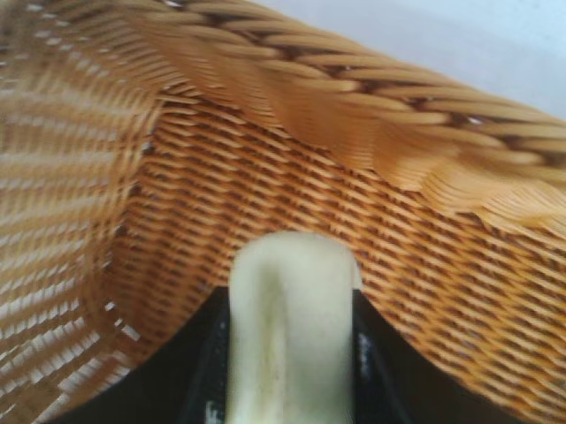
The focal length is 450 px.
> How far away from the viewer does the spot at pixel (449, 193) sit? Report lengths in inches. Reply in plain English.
The spot at pixel (449, 193) has a depth from the camera of 7 inches.
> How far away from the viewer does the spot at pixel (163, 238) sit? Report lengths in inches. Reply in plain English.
The spot at pixel (163, 238) has a depth from the camera of 8 inches.
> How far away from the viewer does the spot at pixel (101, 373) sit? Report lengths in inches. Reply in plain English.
The spot at pixel (101, 373) has a depth from the camera of 8 inches.
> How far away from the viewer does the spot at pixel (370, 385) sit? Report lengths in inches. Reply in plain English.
The spot at pixel (370, 385) has a depth from the camera of 4 inches.
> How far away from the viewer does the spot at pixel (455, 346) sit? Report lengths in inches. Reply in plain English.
The spot at pixel (455, 346) has a depth from the camera of 8 inches.
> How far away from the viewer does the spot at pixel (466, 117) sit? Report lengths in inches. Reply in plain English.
The spot at pixel (466, 117) has a depth from the camera of 5 inches.
